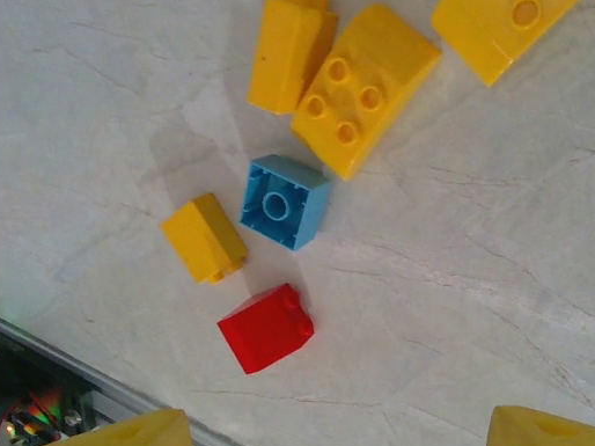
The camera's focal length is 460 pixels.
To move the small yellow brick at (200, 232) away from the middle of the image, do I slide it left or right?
Left

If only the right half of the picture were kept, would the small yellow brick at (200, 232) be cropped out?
Yes

